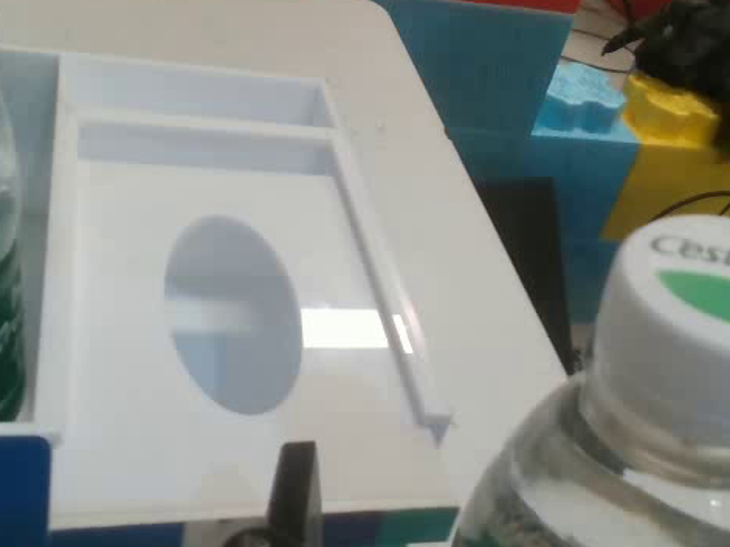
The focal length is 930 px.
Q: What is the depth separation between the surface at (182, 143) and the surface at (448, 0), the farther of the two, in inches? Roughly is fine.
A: 26
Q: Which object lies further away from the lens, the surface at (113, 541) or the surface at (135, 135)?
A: surface at (135, 135)
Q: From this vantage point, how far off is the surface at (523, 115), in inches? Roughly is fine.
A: 44
